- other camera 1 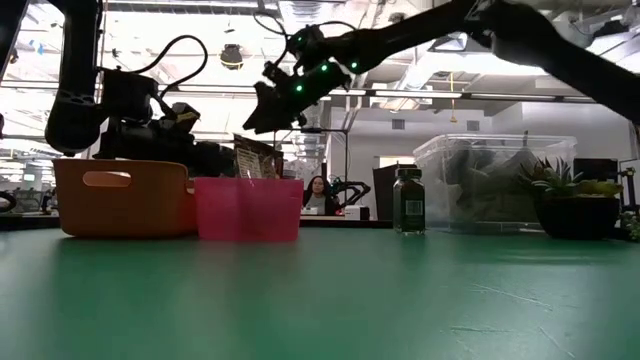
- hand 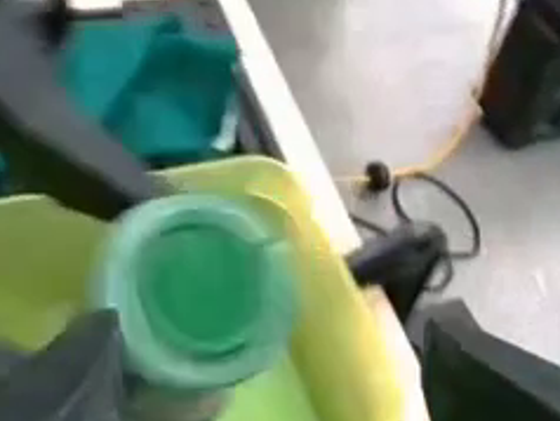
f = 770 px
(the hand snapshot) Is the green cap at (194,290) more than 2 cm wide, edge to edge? yes
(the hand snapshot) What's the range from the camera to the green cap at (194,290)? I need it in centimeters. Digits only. 17.2
